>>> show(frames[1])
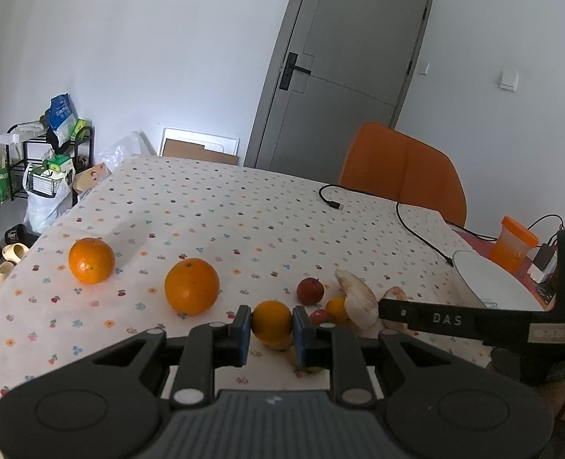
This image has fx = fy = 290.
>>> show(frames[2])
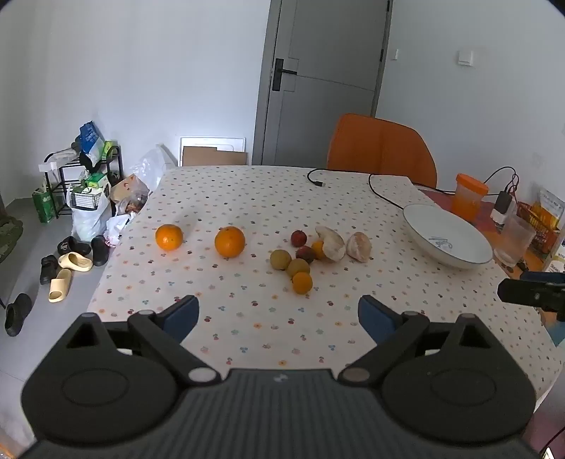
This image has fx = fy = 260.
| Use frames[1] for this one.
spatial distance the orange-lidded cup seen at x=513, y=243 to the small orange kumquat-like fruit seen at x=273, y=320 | 587 millimetres |
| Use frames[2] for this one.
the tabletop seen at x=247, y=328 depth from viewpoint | 262 millimetres |
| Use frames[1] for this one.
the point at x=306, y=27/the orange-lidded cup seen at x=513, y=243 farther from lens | the point at x=306, y=27 |
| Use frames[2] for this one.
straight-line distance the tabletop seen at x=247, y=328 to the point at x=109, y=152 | 1788 millimetres |
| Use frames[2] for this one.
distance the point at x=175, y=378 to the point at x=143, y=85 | 1936 millimetres |
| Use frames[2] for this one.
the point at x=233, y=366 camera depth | 222 millimetres |
